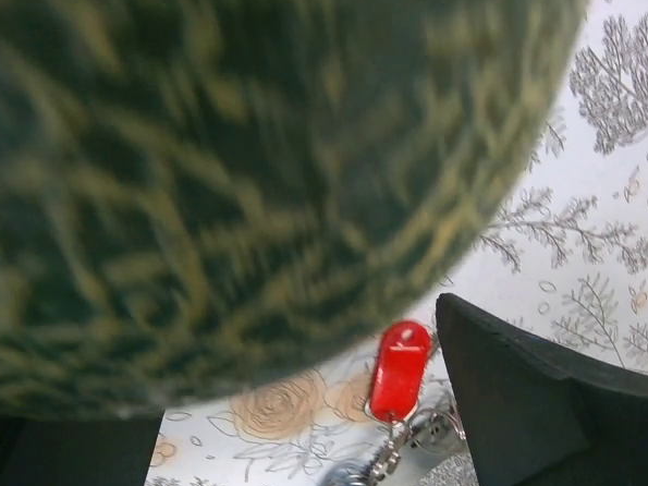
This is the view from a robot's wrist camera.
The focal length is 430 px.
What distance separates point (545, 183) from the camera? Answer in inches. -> 7.1
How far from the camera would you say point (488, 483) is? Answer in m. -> 0.107
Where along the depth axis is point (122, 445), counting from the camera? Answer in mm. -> 101
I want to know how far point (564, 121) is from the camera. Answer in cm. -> 17.3
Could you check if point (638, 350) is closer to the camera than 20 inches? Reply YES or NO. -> YES
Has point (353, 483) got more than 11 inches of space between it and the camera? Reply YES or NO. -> NO
